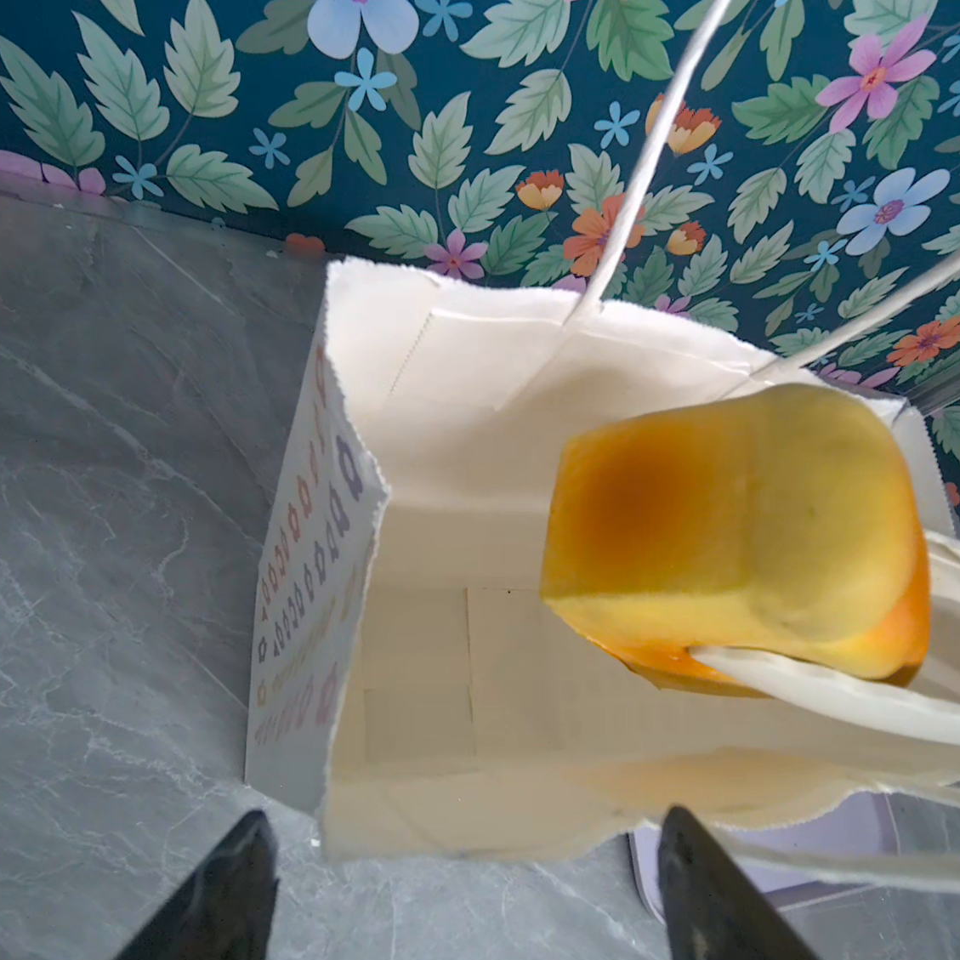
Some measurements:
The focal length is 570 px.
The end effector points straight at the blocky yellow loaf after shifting sixty-one millimetres right and twenty-eight millimetres up.
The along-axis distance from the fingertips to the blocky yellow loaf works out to fifty millimetres.
